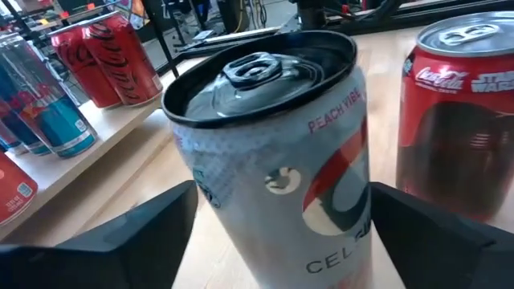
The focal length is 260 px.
Input: In the image from the wrist camera, what shift lines the gripper up on the blue-tabbed can at 40,103?
Output: 25 centimeters to the left and 1 centimeter up
Input: How far to the side of the end effector does the red Fanta can at 18,185 lie?
Output: 24 centimeters to the left
Input: if the hand moves 40 centimeters straight ahead, does it still fall short of the blue-tabbed can at 40,103
True or false?
Output: False
Input: How far forward until the jaws are level with the red Fanta can at 18,185?
Output: 12 centimeters
